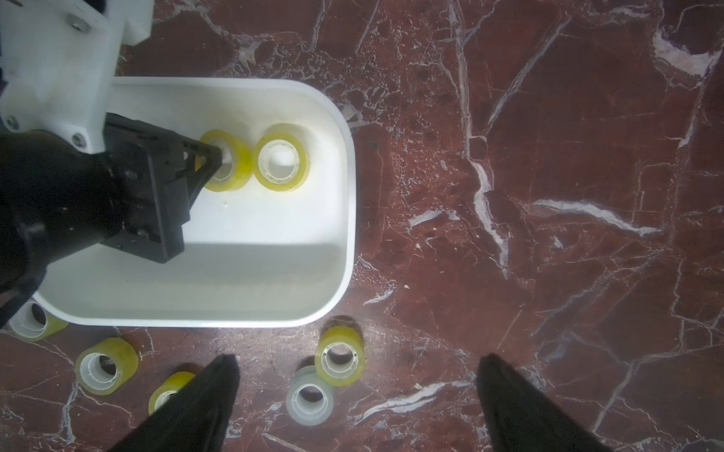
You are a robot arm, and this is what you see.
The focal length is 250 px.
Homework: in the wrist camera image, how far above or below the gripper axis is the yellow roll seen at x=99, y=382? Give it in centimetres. down by 15.4
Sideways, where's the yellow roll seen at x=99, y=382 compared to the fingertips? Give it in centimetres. left by 25.3
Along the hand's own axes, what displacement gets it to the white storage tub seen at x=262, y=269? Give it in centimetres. left by 9.2, then down by 6.0, then forward by 13.8
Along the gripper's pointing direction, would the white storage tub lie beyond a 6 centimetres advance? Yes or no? yes
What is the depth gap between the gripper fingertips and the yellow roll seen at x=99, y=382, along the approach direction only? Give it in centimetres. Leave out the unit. 9.2
